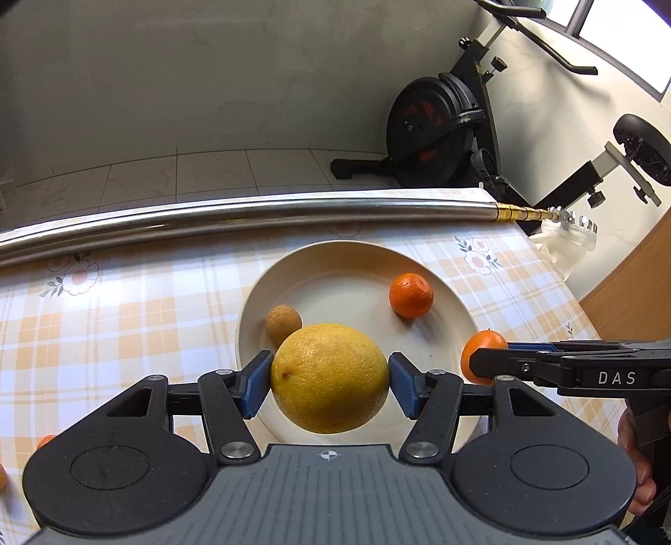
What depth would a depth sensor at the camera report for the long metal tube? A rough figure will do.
That's 11 inches.

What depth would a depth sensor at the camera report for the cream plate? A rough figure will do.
That's 11 inches.

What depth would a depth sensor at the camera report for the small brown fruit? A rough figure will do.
That's 8 inches.

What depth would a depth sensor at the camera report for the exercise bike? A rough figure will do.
That's 37 inches.

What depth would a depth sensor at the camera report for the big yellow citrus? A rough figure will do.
That's 5 inches.

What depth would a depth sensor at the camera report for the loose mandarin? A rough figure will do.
That's 10 inches.

